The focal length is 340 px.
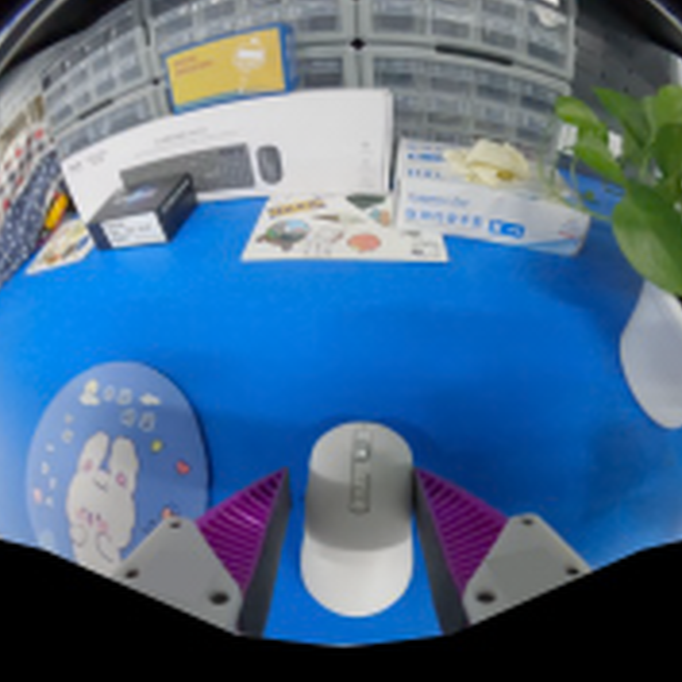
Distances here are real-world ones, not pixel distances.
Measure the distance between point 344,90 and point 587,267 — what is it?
0.346m

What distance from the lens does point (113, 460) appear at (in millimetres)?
203

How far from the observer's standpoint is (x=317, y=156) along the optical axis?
35.2cm

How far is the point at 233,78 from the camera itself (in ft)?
0.896

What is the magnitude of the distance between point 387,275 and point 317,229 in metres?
0.102

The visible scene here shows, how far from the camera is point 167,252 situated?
355mm

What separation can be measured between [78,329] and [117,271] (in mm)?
92

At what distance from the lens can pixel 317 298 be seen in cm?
29.3

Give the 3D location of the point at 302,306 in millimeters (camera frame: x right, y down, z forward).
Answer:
(-33, -30, 288)

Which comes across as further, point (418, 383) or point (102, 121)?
point (102, 121)

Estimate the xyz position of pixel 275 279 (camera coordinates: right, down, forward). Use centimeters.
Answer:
(-6.2, -5.8, 31.1)

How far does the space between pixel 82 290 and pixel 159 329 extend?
178 mm

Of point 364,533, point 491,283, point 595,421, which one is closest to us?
point 364,533

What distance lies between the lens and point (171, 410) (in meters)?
0.229

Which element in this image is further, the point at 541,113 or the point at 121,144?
the point at 121,144

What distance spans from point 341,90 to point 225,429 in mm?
363

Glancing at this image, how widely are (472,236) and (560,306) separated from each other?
12.0 cm

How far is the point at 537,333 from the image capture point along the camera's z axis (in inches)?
10.20

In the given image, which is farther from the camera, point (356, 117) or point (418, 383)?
point (356, 117)

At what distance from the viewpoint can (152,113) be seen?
349 mm

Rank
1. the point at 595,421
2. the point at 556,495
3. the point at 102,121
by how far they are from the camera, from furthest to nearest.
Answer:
1. the point at 102,121
2. the point at 595,421
3. the point at 556,495

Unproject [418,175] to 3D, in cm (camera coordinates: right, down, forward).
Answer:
(7.6, -16.4, 29.9)

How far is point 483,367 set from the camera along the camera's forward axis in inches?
9.55
